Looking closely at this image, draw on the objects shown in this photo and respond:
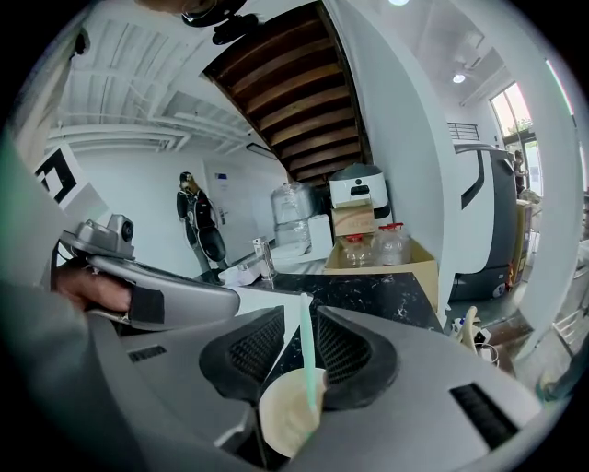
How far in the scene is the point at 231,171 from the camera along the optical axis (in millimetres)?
2794

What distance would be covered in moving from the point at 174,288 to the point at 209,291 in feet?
0.075

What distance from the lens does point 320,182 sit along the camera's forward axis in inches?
95.58

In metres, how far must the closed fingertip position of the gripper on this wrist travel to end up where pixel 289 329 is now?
0.238

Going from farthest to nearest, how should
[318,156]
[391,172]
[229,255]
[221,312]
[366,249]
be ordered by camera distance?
[229,255] > [318,156] > [391,172] > [366,249] > [221,312]

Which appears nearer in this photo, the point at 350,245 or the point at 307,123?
the point at 350,245

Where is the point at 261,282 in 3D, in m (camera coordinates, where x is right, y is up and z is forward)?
(-0.140, -0.177, 0.534)

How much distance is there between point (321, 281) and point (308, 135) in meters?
2.017

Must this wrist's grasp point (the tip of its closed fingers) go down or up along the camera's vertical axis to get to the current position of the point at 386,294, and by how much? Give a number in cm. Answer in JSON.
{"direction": "down", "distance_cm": 9.1}

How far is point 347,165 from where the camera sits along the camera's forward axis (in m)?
2.085

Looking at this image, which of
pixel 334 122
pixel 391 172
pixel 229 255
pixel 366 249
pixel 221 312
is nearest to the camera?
pixel 221 312

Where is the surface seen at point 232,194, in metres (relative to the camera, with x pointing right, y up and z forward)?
(-1.419, 0.951, 2.837)

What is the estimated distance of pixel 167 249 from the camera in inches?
66.64

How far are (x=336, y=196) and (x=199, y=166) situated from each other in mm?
2527

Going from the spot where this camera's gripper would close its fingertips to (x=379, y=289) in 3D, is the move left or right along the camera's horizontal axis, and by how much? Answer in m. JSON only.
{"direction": "right", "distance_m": 0.233}

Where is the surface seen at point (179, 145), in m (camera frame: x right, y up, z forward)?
(-1.909, 1.507, 1.603)

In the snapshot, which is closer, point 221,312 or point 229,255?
point 221,312

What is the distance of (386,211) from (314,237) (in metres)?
0.703

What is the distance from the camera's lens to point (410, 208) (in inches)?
30.99

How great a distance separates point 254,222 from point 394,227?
123.49 inches

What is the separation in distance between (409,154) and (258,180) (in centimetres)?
357.7

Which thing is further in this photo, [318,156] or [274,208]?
[318,156]

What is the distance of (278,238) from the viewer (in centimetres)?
181.5

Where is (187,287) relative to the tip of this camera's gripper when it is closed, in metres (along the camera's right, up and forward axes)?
(-0.058, 0.024, -0.039)

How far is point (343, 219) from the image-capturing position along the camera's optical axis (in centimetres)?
106.0

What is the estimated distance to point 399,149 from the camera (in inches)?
29.61

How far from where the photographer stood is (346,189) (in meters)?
1.190
